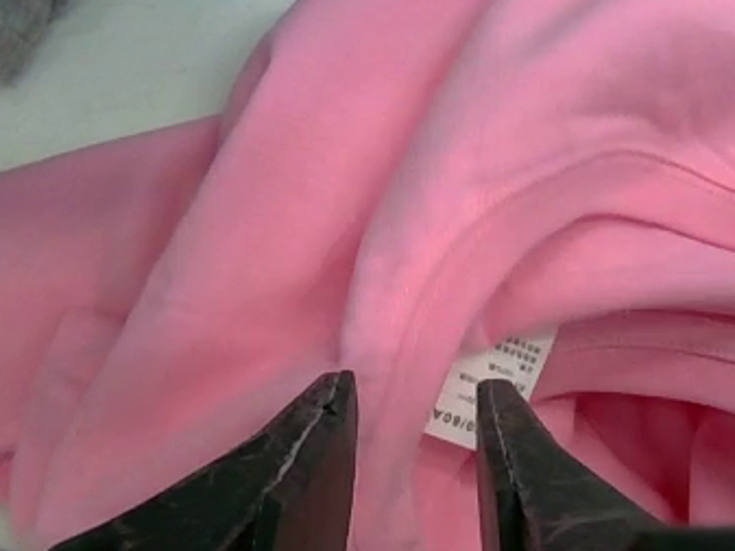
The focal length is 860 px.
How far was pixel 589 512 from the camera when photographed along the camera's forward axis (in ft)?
0.278

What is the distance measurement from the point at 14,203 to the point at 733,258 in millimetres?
207

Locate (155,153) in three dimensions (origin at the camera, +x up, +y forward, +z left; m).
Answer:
(0.037, 0.269, 0.064)

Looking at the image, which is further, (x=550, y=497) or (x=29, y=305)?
(x=29, y=305)

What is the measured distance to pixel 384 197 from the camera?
22.2 centimetres

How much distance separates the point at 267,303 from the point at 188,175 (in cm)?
5.5

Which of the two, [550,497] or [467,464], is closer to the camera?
[550,497]

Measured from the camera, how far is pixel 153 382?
0.758ft

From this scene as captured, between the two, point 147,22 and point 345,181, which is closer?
point 345,181

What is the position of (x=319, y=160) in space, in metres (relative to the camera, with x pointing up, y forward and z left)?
(0.032, 0.240, 0.013)

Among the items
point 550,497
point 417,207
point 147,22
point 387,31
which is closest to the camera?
point 550,497

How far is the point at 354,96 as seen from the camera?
24.9cm

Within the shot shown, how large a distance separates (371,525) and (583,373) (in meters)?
0.084

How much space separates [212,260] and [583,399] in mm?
120

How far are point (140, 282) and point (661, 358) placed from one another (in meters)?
0.151

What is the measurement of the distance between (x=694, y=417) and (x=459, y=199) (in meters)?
0.104

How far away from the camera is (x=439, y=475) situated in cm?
24.5

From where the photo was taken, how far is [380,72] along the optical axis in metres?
0.254

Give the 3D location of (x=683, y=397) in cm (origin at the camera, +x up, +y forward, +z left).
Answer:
(-3.5, 23.6, -9.0)

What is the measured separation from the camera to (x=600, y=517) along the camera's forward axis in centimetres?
8.3

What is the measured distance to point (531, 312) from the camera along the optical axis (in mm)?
227

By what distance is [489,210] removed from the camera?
221mm

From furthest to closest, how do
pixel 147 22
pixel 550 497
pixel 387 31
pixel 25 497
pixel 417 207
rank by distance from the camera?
pixel 147 22, pixel 387 31, pixel 25 497, pixel 417 207, pixel 550 497
